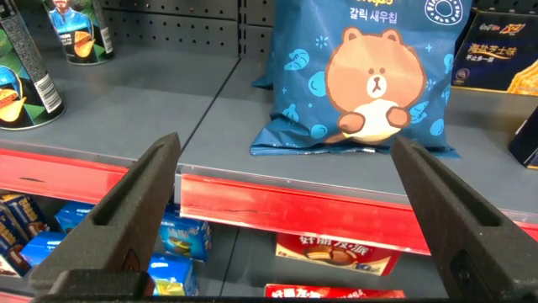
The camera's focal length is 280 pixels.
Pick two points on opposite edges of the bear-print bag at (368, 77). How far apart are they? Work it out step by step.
Physical size ≈ 20.0 cm
Edges: (263, 77), (450, 78)
Apparent size = √((450 − 263)² + (78 − 77)²) = 187 px
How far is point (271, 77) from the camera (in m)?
0.332
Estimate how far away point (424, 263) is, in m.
0.572
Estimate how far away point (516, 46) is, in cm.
34.6
